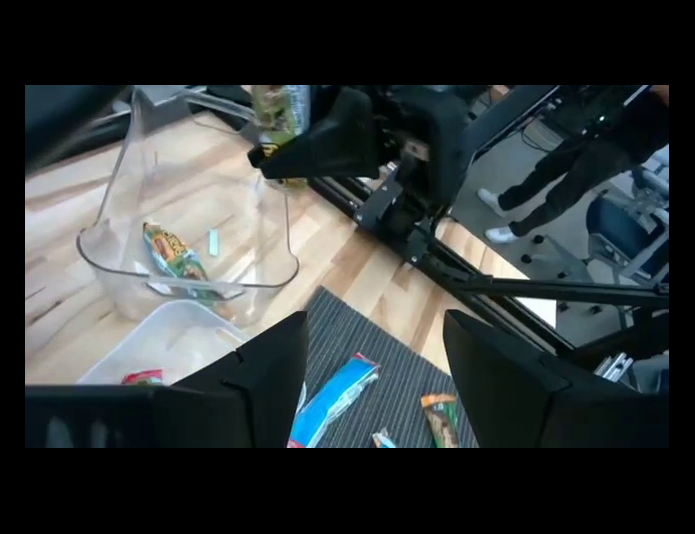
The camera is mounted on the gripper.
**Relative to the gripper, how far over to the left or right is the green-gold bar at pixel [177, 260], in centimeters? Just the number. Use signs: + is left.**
19.8

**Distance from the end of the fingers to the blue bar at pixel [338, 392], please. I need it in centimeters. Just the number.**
26.9

